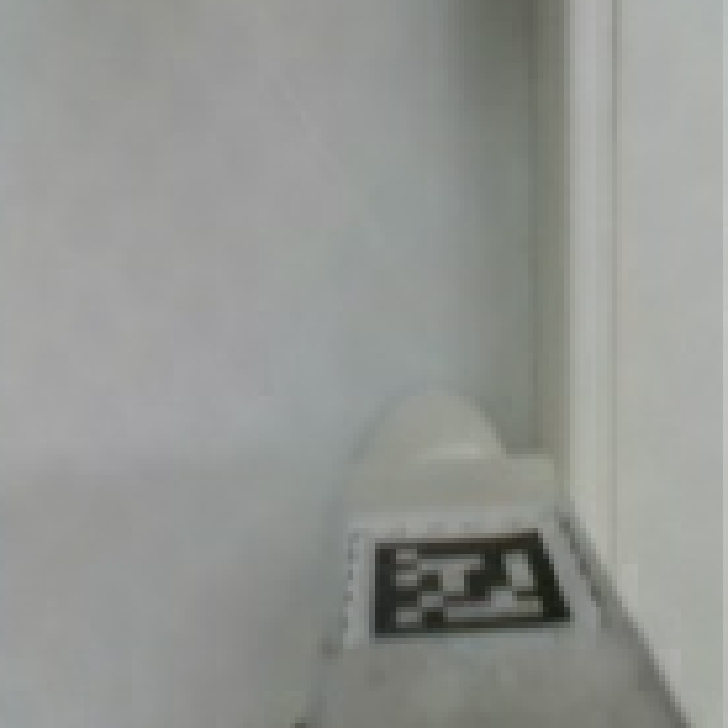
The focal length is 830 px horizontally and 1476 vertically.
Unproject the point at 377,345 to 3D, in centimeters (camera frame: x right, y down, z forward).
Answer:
(0.2, -0.2, 14.8)

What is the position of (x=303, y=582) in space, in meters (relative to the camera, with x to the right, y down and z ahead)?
(-0.011, 0.022, 0.153)

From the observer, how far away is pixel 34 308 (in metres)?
0.148

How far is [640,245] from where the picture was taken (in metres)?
0.121

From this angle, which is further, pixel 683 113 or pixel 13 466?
pixel 13 466

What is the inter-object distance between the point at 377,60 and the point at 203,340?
0.041 m

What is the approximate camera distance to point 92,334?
0.486ft

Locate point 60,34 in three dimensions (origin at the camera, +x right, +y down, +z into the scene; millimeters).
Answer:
(-49, -30, 143)

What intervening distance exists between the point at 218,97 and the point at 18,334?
0.135ft

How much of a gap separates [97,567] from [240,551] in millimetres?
25

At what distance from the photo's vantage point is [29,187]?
5.72 inches

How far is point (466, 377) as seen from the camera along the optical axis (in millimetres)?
149

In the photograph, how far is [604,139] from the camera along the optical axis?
0.390 ft

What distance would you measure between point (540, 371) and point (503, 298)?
0.035 feet

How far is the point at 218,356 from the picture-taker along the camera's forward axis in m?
0.149

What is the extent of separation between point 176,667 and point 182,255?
0.139ft

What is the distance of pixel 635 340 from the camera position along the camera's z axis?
4.82 inches

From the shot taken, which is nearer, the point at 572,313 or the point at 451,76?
the point at 572,313

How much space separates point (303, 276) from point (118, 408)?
0.035m

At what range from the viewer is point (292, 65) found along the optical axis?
0.143 meters

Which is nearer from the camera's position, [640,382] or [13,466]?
[640,382]
